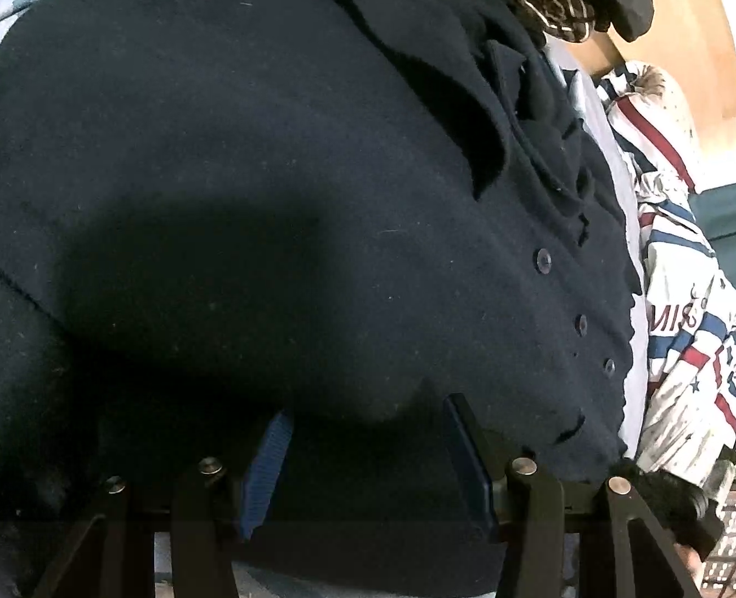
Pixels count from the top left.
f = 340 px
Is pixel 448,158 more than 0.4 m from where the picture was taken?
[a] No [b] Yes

a

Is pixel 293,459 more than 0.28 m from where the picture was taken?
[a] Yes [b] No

b

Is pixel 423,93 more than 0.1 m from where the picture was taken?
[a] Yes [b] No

a

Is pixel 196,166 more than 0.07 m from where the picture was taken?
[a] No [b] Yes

b

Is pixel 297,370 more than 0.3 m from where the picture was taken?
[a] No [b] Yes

a

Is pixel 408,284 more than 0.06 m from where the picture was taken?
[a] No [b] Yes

b

